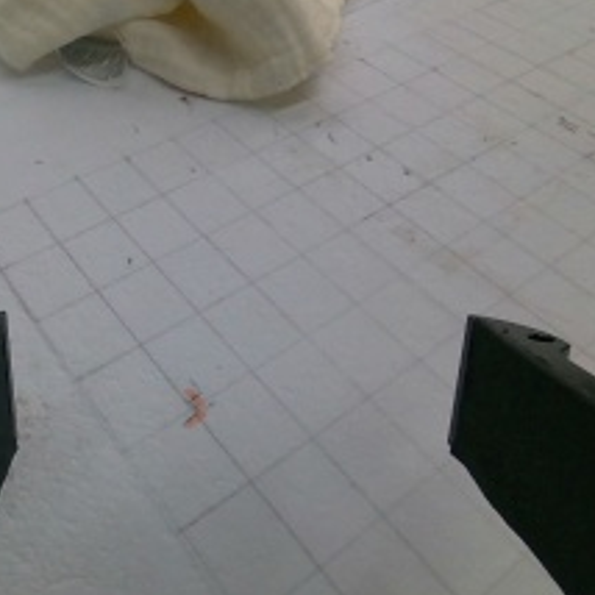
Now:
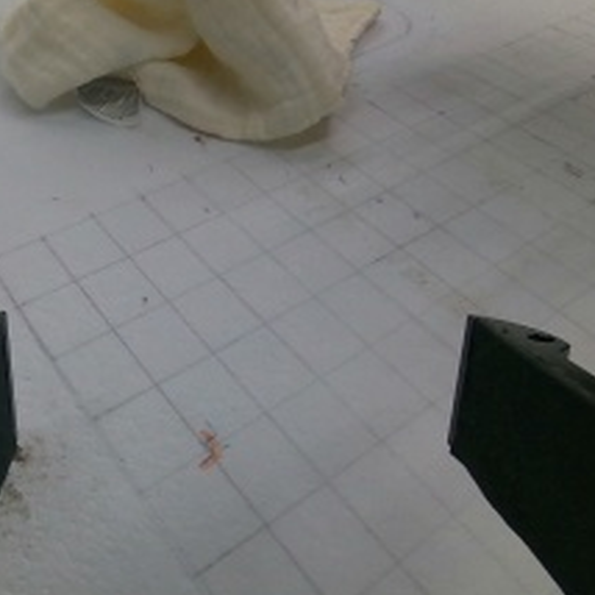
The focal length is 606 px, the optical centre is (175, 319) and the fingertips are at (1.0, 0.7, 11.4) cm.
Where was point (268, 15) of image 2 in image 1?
out of view
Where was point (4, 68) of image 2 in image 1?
out of view
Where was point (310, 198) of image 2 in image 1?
[298, 157]
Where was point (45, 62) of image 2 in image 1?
[27, 22]
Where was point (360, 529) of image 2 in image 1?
[344, 483]
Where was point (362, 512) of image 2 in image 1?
[347, 467]
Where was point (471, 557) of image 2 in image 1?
[455, 509]
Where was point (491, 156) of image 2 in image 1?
[484, 112]
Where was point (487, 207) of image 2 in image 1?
[479, 163]
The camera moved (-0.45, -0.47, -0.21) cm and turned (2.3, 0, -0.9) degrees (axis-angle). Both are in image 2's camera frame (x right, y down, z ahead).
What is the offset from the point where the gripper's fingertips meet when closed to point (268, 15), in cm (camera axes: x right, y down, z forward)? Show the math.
Match in image 1: out of view, so can't triangulate
Depth ≈ 22.1 cm
Right of the camera = (x − centre x) × depth / focal length = (268 − 175) × 22.1 / 606 = 3.4 cm
Down from the camera = (y − centre y) × depth / focal length = (15 − 319) × 22.1 / 606 = -11.1 cm
From the fingertips = (right, down, depth) − fingertips = (3.4, -11.1, 22.1) − (1.0, 0.7, 11.4) = (2.4, -11.8, 10.7) cm
Would closing now pinch that exact spot? no
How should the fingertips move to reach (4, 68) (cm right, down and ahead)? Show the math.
Match in image 1: out of view, so can't triangulate
Depth ≈ 25.2 cm
Right of the camera ≈ -7.2 cm
Down from the camera ≈ -10.6 cm
From the fingertips = (right, down, depth) − fingertips = (-7.2, -10.6, 25.2) − (1.0, 0.7, 11.4) = (-8.2, -11.3, 13.8) cm
Would closing now pinch that exact spot? no
